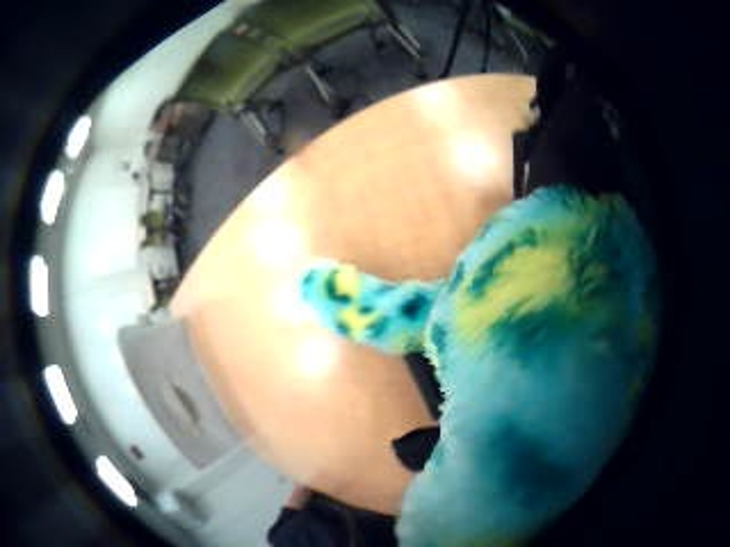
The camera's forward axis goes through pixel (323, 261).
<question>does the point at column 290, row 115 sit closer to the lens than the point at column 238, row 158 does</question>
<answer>Yep</answer>
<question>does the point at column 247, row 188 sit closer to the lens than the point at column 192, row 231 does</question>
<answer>Yep</answer>
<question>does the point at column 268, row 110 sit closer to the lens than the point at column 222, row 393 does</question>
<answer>Nope</answer>
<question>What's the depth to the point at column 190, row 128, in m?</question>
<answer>1.70</answer>
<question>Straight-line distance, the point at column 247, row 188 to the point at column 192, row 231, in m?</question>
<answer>1.28</answer>
